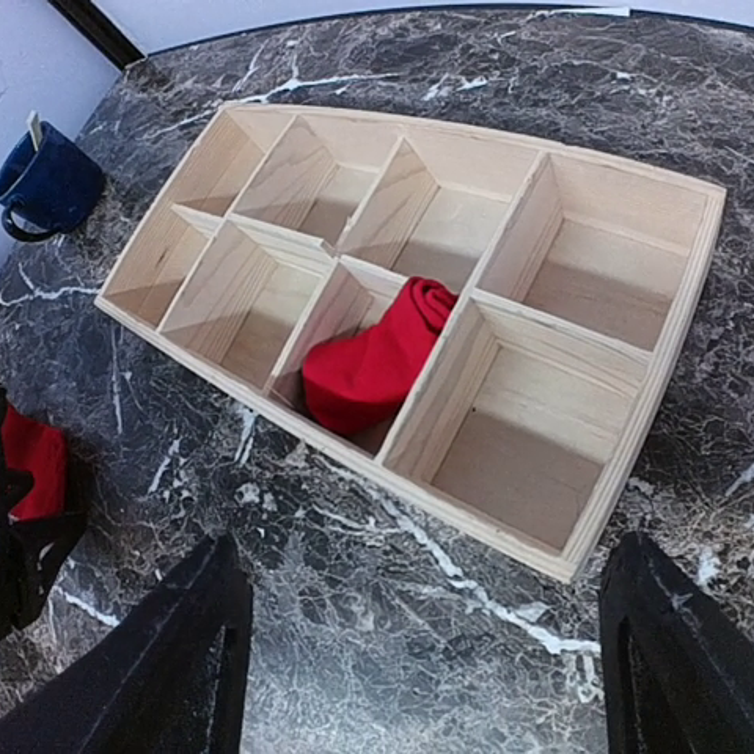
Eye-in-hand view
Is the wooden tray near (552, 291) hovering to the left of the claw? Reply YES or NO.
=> NO
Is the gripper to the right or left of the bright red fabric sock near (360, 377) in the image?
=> Right
